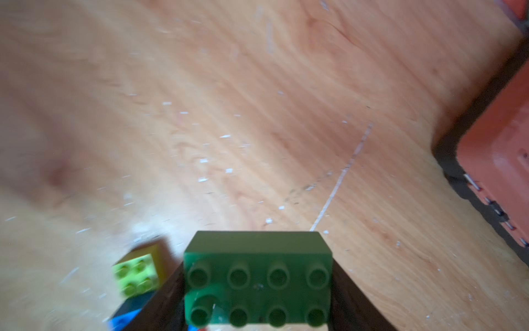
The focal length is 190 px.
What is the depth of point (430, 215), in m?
0.208
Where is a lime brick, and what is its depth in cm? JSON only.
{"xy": [138, 271], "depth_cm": 17.4}
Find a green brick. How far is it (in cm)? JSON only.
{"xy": [258, 277], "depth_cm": 6.8}
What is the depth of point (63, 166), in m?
0.182
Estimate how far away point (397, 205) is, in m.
0.205
